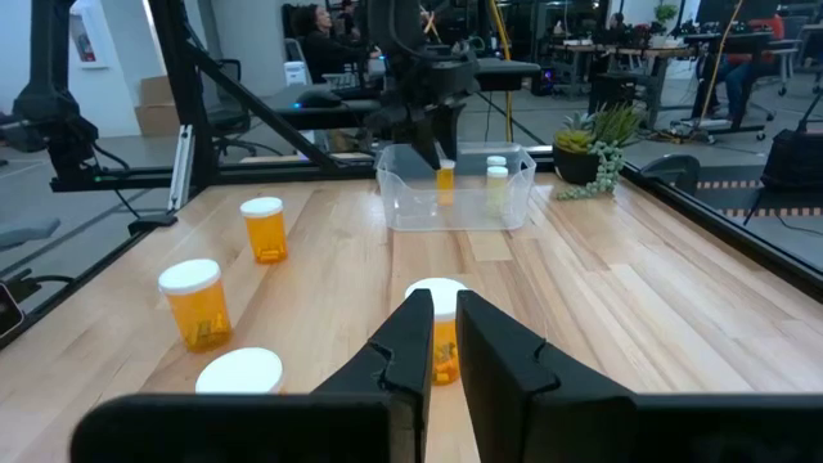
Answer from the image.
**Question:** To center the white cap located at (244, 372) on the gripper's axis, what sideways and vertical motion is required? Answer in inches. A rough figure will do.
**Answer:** 4 inches to the left; 4 inches down

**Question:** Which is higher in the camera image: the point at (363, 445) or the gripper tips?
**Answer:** the gripper tips

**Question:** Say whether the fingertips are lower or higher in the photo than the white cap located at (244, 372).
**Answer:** higher

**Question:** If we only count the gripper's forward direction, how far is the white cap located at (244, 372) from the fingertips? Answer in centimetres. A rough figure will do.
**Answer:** 9 centimetres

